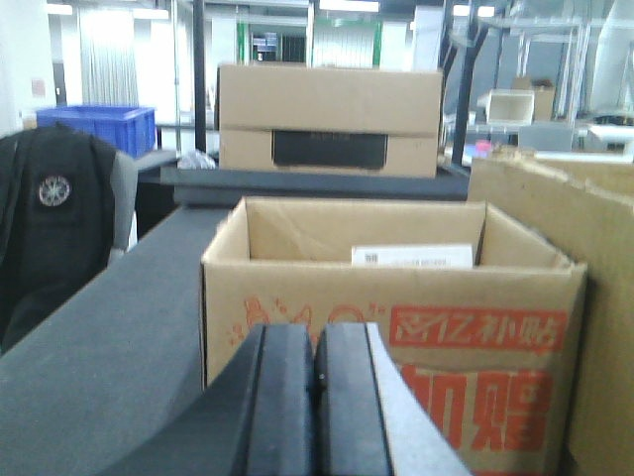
How wide does the large box located at (289, 118) measure? (Unit: cm) Roughly is fine. Tell me briefly.
Answer: roughly 21 cm
What is the length of the large box located at (289, 118) at its widest or tallest, whichever is longer? (Unit: cm) Roughly is fine. Tell me briefly.
Answer: Maybe 48 cm.
